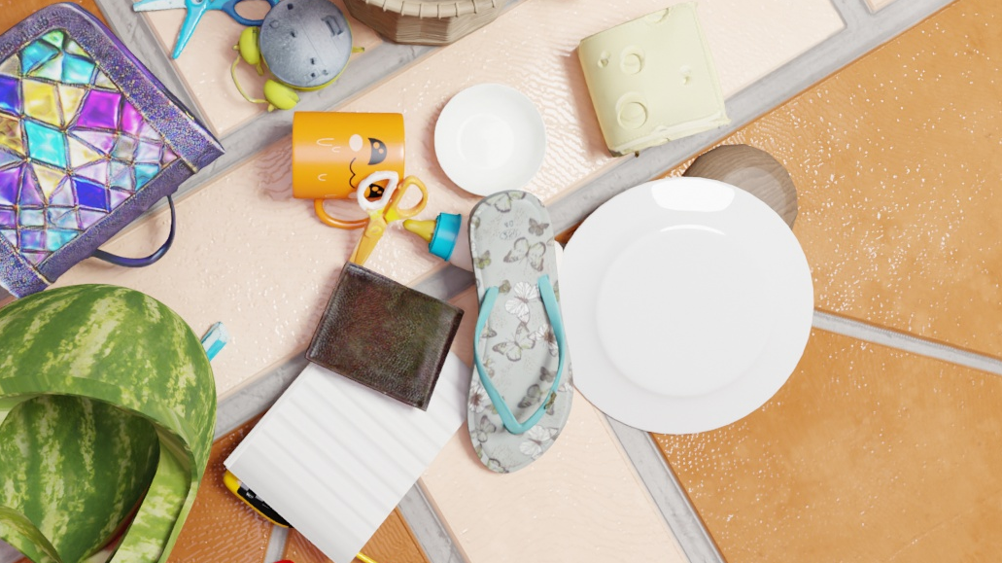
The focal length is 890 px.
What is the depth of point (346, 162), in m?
0.763
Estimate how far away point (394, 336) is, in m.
0.788
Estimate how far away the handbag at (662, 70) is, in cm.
80.8
